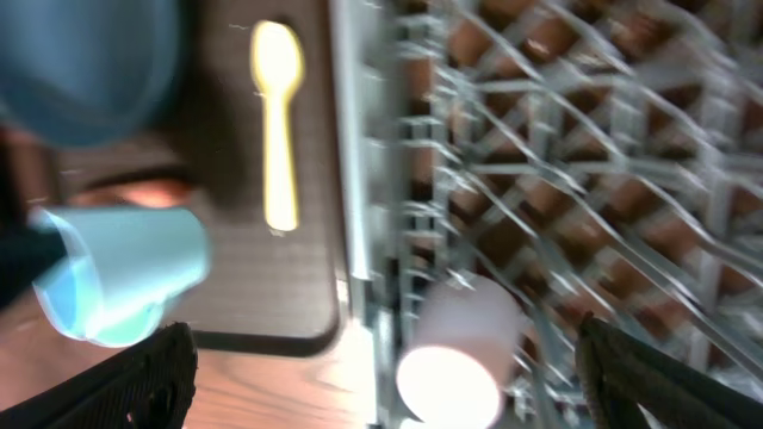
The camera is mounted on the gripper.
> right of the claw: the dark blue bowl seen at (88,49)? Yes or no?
No
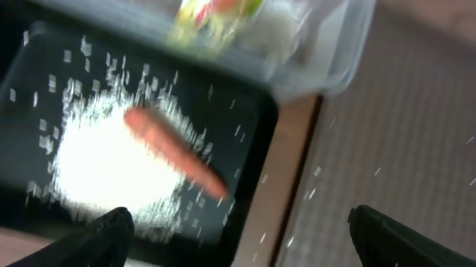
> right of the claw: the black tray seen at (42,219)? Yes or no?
No
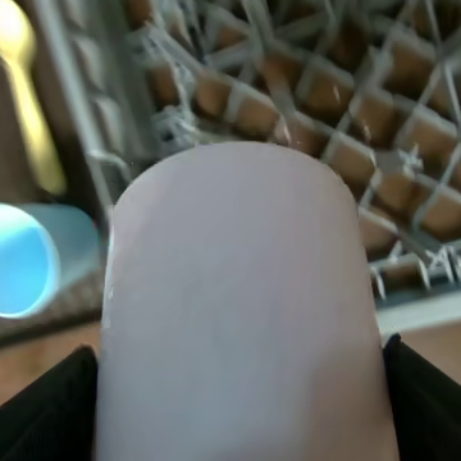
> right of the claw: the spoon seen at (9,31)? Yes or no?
No
